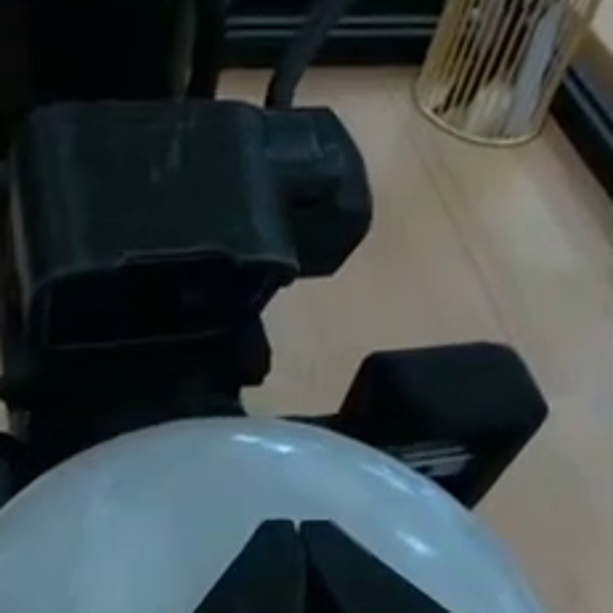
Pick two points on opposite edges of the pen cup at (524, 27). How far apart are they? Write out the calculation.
True size ≈ 7.4 cm
Endpoints: (447, 7), (580, 43)
Apparent size = √((580 − 447)² + (43 − 7)²) = 138 px
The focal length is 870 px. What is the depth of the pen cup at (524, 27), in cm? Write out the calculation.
Distance from the camera = focal length × true size / apparent size = 870 × 7.4 / 138 = 46.7 cm
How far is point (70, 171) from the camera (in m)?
0.147
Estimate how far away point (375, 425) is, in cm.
20.4
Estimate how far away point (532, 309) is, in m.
0.410
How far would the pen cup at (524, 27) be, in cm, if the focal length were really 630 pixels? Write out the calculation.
Distance from the camera = focal length × true size / apparent size = 630 × 7.4 / 138 = 33.8 cm
